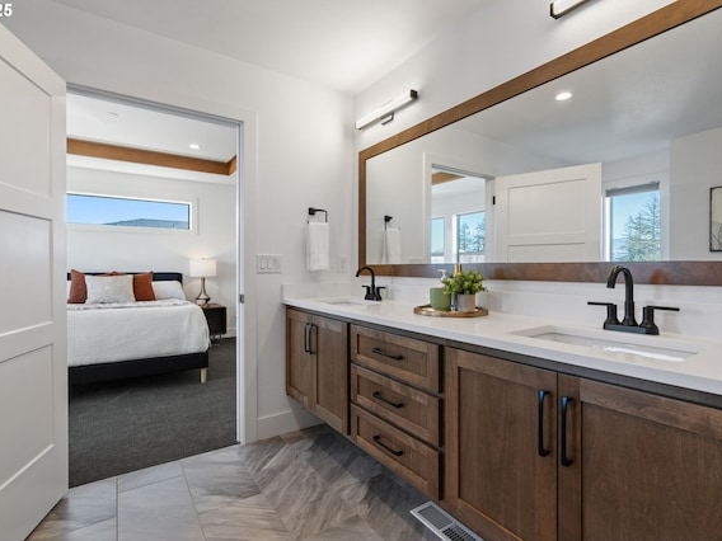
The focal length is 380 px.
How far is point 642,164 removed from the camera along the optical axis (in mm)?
1381

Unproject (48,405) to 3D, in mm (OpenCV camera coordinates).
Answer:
(-1442, 625, 1749)

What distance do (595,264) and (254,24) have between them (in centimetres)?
210

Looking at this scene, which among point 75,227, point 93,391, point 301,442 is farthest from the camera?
point 75,227

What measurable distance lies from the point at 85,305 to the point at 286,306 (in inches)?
116

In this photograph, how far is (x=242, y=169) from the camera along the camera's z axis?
2457mm

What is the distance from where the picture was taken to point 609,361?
937 millimetres

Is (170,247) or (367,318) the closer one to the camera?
(367,318)

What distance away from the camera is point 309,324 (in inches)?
89.7

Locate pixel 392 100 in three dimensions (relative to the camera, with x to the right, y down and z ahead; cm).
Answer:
(20, -110, 246)

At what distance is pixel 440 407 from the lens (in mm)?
1405

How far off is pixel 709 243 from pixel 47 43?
2938mm

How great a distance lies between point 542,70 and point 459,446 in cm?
161

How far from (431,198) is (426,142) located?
342mm

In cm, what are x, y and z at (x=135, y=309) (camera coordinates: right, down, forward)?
(-214, 37, 359)

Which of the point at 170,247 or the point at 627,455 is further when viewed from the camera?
the point at 170,247

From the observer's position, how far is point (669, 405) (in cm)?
85

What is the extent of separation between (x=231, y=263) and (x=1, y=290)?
4.77m

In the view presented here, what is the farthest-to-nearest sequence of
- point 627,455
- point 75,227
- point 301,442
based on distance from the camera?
point 75,227, point 301,442, point 627,455

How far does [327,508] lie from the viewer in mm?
1753

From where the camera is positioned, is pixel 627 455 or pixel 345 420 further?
pixel 345 420

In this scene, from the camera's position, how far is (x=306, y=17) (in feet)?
6.62

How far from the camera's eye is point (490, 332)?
1328mm
